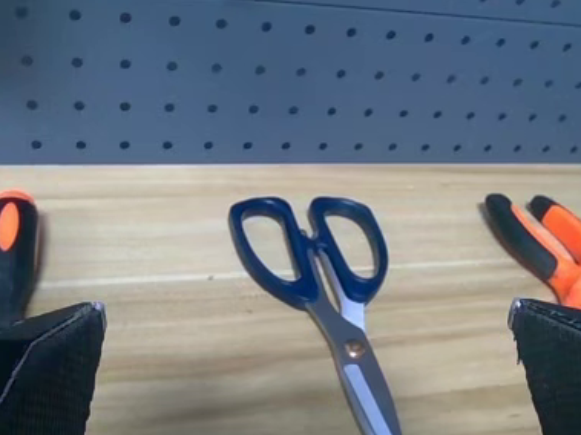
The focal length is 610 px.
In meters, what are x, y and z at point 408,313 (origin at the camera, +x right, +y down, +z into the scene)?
(0.058, 0.048, 0.301)

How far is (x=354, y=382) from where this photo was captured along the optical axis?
251mm

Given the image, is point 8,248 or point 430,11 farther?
point 430,11

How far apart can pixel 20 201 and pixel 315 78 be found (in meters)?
0.176

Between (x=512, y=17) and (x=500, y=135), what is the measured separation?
0.274ft

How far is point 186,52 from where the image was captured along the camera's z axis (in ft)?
1.063

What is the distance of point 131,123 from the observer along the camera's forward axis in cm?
34.1

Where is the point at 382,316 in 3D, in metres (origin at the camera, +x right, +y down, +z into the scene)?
(0.044, 0.049, 0.295)

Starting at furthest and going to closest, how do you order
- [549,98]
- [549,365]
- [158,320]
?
[549,98], [158,320], [549,365]

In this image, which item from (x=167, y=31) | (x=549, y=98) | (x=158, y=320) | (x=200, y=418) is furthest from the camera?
(x=549, y=98)

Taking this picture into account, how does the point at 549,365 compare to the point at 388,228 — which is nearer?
the point at 549,365

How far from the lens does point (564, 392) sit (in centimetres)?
8.9

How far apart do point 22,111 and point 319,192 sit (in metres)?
0.174

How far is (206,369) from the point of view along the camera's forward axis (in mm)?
250

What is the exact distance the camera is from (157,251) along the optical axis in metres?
0.302

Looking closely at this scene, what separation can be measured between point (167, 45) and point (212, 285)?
0.129 m

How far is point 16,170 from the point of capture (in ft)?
1.096

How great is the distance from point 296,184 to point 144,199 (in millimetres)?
94

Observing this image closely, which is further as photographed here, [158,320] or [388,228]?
[388,228]

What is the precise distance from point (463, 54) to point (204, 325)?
8.96 inches

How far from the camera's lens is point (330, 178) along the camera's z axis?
1.263ft

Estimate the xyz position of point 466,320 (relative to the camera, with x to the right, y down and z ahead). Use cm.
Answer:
(8.8, 5.2, 30.3)

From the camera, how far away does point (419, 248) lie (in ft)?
1.127
